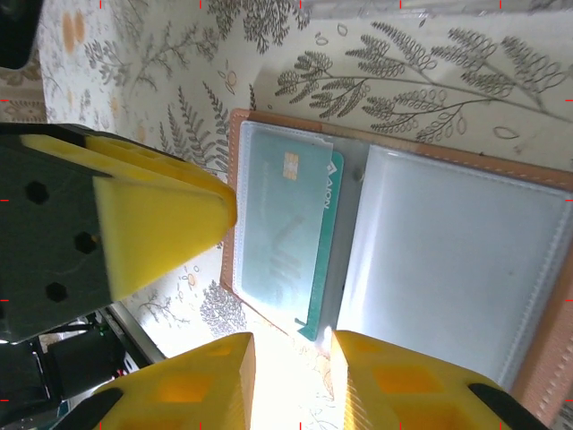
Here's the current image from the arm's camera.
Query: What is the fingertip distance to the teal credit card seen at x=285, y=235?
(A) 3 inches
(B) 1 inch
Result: A
